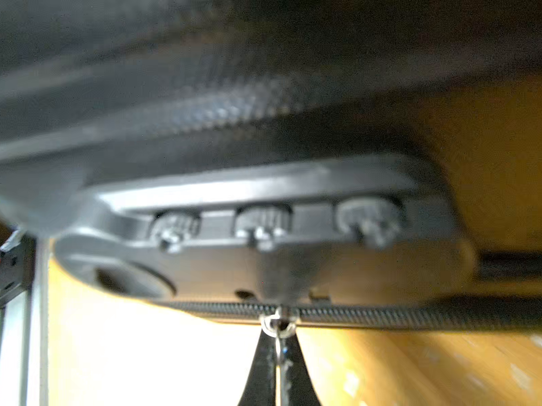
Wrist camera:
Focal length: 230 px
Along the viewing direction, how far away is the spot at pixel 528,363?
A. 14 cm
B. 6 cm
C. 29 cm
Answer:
A. 14 cm
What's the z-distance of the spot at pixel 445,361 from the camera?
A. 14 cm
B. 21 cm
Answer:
A. 14 cm
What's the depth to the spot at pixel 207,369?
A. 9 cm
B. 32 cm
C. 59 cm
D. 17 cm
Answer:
D. 17 cm
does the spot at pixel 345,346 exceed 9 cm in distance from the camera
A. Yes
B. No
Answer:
A. Yes
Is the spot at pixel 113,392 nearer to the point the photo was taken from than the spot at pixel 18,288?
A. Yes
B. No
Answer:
A. Yes
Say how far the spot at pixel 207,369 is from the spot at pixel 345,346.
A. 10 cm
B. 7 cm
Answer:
A. 10 cm
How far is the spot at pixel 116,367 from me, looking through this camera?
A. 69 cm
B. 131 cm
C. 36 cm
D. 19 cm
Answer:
D. 19 cm
